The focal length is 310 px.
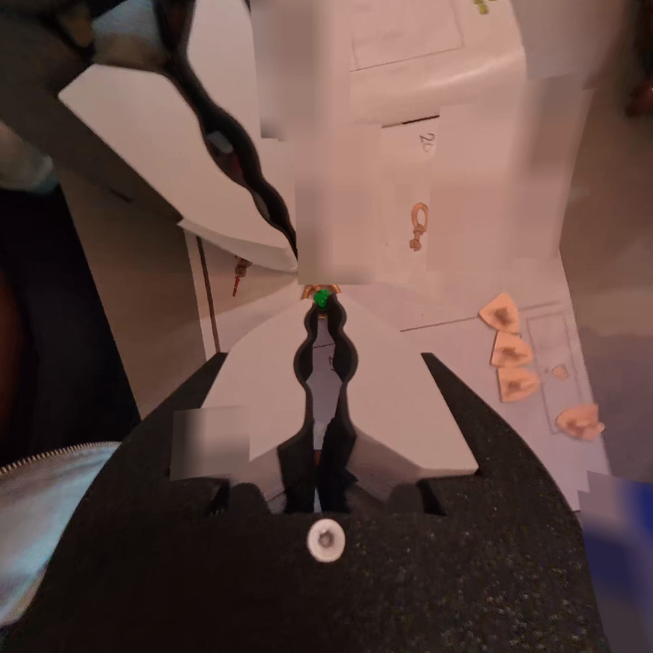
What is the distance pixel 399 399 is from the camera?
3.11 inches

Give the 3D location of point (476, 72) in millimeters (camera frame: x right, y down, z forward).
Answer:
(74, -125, 153)

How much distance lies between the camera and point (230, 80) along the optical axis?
101mm

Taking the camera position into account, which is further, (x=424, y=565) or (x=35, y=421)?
(x=35, y=421)

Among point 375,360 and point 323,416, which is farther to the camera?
point 323,416

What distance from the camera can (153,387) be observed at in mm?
154

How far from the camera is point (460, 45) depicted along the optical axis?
0.504 feet

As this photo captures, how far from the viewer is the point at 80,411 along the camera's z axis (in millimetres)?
232

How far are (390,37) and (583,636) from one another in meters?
0.218

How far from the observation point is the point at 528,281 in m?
0.149

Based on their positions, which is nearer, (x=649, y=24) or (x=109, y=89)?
(x=109, y=89)

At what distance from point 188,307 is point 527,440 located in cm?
17.5

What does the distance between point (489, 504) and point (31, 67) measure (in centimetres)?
14.2

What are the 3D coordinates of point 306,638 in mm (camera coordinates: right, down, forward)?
(-3, 40, 40)

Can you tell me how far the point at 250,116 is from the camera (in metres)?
0.107

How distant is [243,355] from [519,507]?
0.075m

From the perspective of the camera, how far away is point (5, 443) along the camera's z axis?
0.193 meters

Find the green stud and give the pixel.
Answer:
(321, 299)
